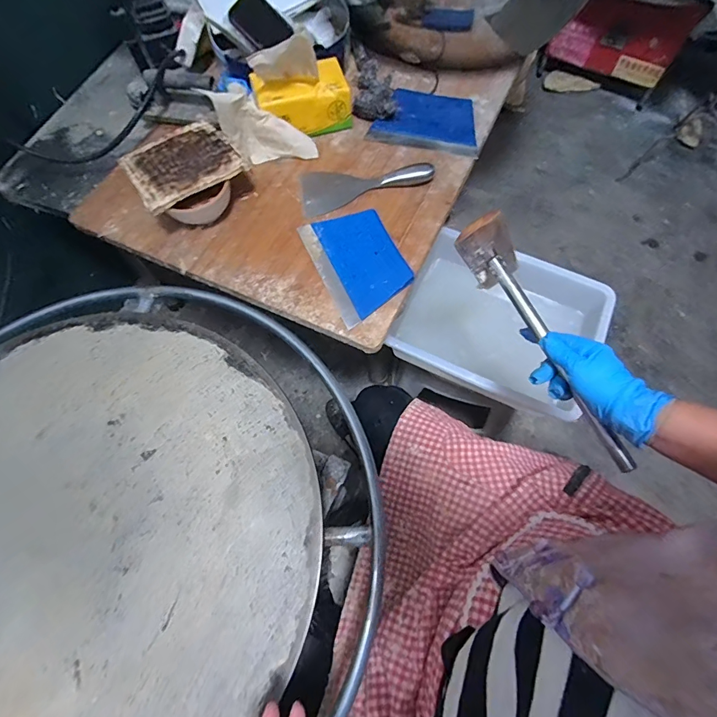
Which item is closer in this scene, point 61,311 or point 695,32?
point 61,311

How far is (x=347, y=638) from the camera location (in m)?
0.555

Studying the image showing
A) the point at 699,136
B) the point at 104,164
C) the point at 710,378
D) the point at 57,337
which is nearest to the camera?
the point at 57,337

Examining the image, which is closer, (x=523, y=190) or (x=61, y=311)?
(x=61, y=311)

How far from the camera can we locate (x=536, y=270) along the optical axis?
77.9 cm

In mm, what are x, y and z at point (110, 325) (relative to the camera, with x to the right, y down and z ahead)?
(-344, -46, 573)

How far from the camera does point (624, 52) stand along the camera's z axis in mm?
1440

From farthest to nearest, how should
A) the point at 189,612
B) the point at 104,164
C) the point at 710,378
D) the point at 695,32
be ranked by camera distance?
the point at 695,32 > the point at 710,378 > the point at 104,164 > the point at 189,612

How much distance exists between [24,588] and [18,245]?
75.9cm

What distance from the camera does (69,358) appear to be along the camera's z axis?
1.825ft

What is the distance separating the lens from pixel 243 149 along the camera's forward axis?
2.330 ft

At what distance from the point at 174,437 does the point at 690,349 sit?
1325mm

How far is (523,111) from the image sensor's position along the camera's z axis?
152.0cm

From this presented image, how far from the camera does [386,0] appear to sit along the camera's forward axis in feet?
2.362

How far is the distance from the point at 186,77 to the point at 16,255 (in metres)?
0.547

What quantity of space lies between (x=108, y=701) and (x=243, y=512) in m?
0.215

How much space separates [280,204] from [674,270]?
1.231 m

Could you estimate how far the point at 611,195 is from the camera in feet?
4.598

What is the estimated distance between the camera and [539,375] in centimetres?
50.2

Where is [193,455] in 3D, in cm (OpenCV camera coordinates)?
(-20.3, 11.8, 50.5)

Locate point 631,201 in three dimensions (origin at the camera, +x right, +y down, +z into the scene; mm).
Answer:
(921, -529, 1388)

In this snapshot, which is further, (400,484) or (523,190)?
(523,190)

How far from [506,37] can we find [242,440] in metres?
1.138
